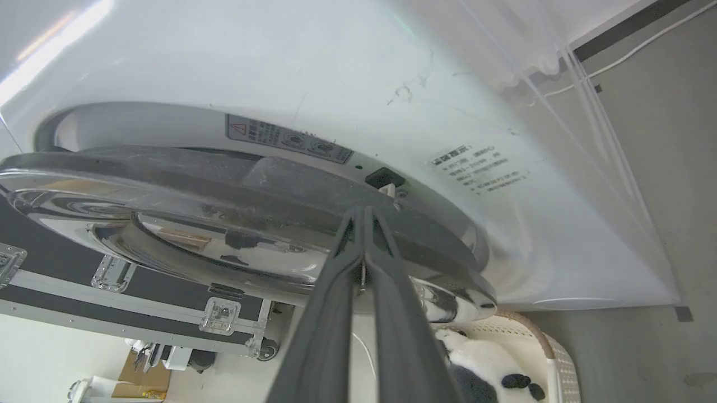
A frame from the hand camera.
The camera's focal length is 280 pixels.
depth check: the spot at pixel (444, 137) vs the spot at pixel (366, 374), which is farther
a) the spot at pixel (444, 137)
b) the spot at pixel (366, 374)

b

Please identify which of the spot at pixel (267, 97) and the spot at pixel (524, 380) is nearest the camera.
a) the spot at pixel (524, 380)
b) the spot at pixel (267, 97)

b

I'm trying to tell which is farther from the camera, the spot at pixel (341, 102) or the spot at pixel (138, 330).
a) the spot at pixel (138, 330)
b) the spot at pixel (341, 102)

a

What's the as-the-crow-flies distance from the spot at pixel (595, 324) to the spot at pixel (444, 137)?
a) 1668mm
b) 516mm
c) 928mm

b

